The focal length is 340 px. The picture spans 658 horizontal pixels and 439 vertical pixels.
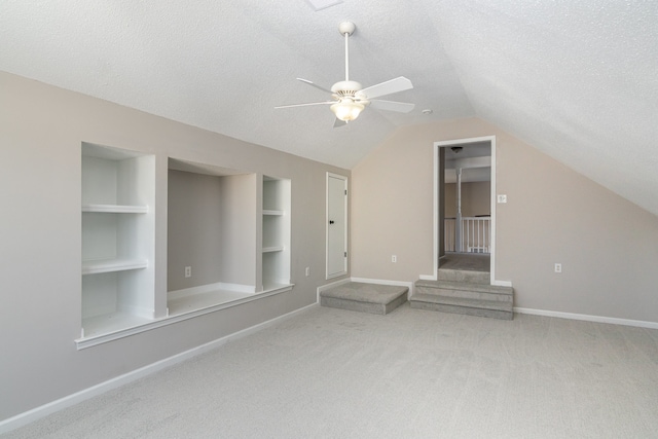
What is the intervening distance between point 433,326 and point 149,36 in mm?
4117

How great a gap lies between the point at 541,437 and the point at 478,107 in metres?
3.76

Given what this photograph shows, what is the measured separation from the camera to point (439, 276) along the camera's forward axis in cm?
545

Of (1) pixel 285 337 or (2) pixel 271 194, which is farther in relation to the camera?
(2) pixel 271 194

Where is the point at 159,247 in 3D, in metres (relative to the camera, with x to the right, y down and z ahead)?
(-1.54, 0.25, 3.07)

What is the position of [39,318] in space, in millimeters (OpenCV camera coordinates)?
(-1970, 672, 2295)

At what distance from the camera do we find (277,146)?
14.2 feet

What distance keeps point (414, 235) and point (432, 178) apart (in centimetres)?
99

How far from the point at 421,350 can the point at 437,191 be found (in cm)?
280

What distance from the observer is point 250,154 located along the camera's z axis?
13.1ft

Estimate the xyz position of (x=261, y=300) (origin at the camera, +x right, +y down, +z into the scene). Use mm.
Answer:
(-831, 1002, 4160)

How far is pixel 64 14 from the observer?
1.98 metres

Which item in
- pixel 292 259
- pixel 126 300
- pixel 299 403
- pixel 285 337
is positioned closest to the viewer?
pixel 299 403

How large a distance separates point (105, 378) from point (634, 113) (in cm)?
395

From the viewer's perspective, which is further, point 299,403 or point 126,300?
point 126,300

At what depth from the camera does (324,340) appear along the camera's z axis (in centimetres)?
374

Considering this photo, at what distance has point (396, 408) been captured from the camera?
2377 millimetres

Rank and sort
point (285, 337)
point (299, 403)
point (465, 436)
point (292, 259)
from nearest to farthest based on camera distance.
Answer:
point (465, 436), point (299, 403), point (285, 337), point (292, 259)

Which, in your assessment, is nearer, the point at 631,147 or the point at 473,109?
the point at 631,147

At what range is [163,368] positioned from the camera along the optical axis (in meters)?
3.02

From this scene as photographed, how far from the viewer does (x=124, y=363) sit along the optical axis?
2762 millimetres

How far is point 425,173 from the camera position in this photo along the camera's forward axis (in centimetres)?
553

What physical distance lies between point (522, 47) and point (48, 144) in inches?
123
